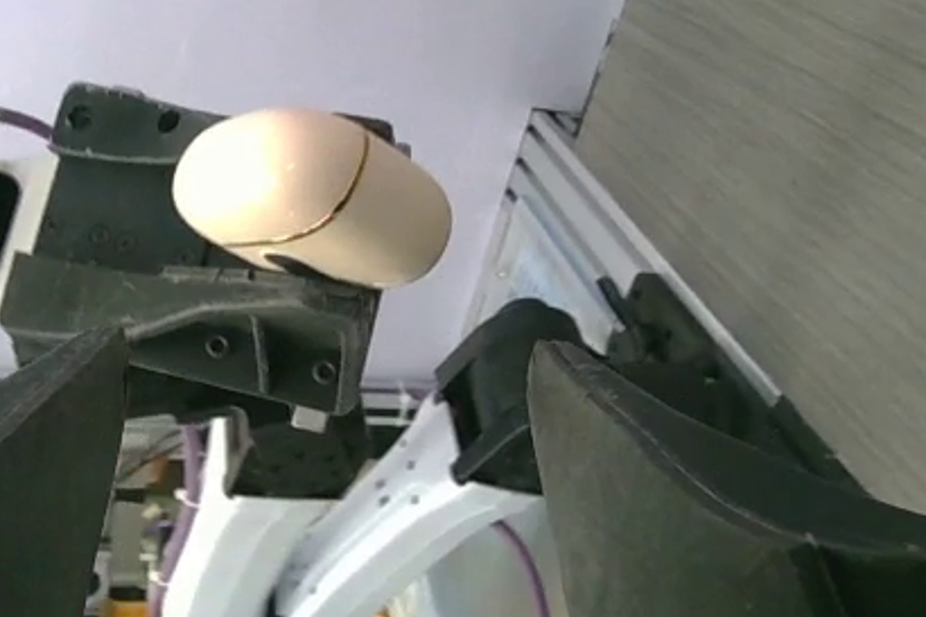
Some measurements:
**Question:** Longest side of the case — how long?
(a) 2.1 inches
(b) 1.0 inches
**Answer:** (a)

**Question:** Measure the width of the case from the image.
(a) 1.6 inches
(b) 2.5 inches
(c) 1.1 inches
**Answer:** (c)

